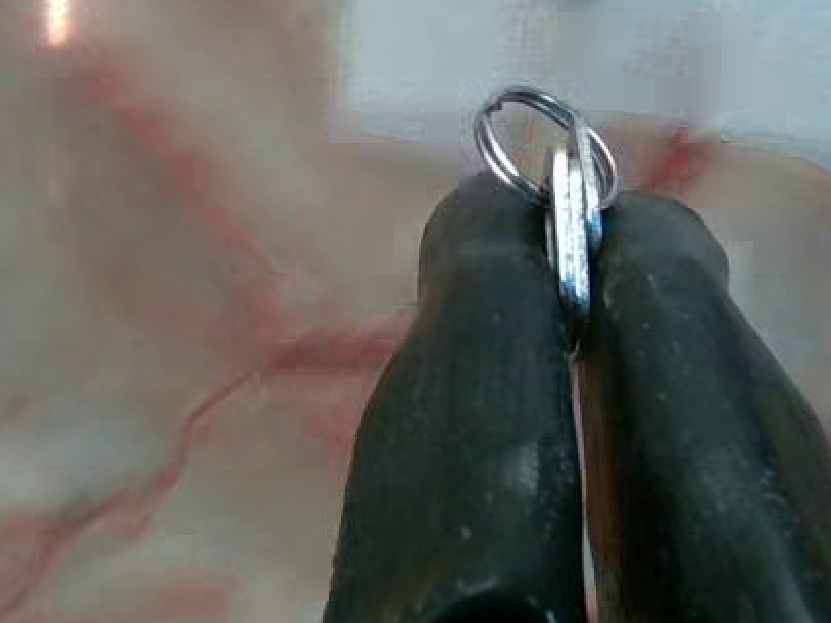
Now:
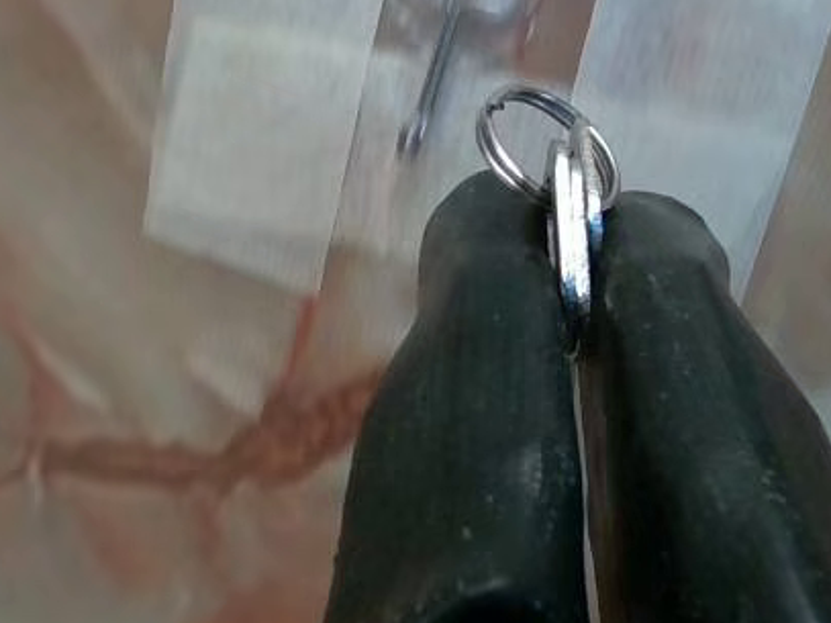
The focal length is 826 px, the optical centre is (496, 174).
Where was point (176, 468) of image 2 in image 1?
[383, 354]
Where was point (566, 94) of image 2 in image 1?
out of view
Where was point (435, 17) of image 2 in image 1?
out of view
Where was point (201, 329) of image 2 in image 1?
[395, 216]
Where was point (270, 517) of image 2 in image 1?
hidden
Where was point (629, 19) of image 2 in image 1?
out of view
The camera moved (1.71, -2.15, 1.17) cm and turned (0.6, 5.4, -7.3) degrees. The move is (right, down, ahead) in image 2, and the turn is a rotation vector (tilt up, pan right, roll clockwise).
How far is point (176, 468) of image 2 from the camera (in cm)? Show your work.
Same point in image 1: (383, 354)
Lens distortion: small
Without the rotation = (383, 354) rotated by (-0.6, -5.4, 7.3) degrees = (279, 345)
Disparity in y = 345 - 468 = -123 px
Pixels from centre = 345 - 174 = 171 px
Depth = (focal length × move down - pixels from centre × move ahead) / disparity = (826 × (-2.15) - 171 × 1.17) / (-123) = (-1775.9 - 200.07) / (-123) = -1975.97 / (-123) = 16.1 cm
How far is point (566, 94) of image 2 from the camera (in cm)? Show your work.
Same point in image 1: out of view, so can't triangulate
Depth by eye ≈ 12.4 cm
